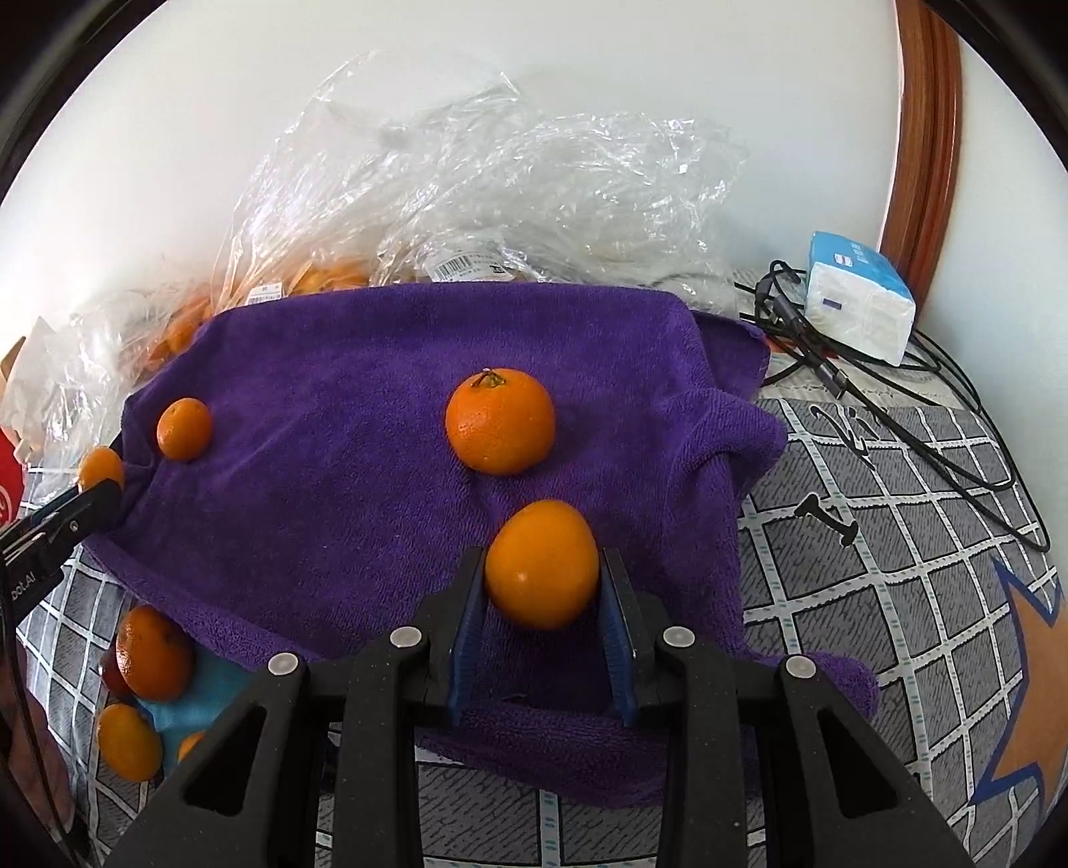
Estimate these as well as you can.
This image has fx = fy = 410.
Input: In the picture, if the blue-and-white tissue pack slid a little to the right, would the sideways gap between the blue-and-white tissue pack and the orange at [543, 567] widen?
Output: yes
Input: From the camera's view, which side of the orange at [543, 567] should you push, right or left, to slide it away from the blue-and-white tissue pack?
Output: right
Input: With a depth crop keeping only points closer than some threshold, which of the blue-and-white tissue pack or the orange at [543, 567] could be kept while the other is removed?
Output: the orange
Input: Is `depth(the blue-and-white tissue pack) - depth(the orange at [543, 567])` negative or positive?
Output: positive
